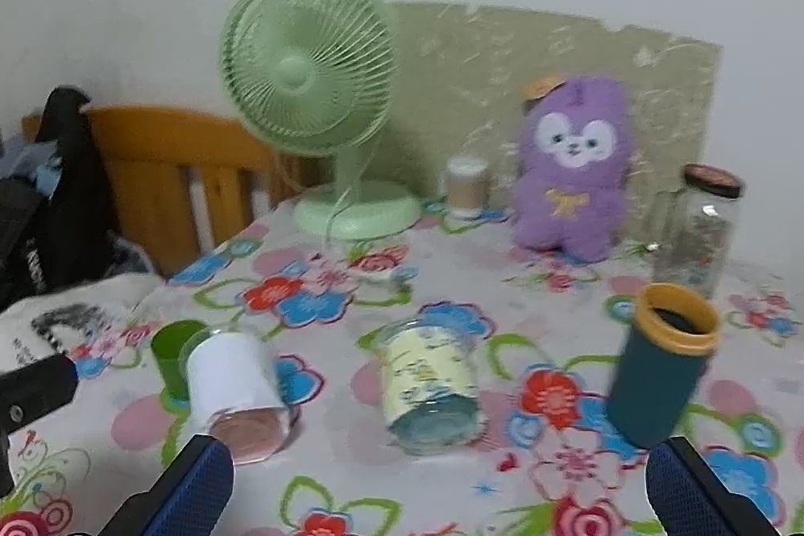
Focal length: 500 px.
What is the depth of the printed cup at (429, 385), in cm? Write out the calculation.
True span ≈ 6.1 cm
Endpoints: (382, 388), (477, 382)
Span in the image = √((477 - 382)² + (388 - 382)²) = 95 px
Distance from the camera = focal length × true span / span in the image = 500 × 6.1 / 95 = 32.1 cm
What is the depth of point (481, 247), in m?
0.598
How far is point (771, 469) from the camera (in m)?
0.308
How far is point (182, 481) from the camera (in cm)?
8.6
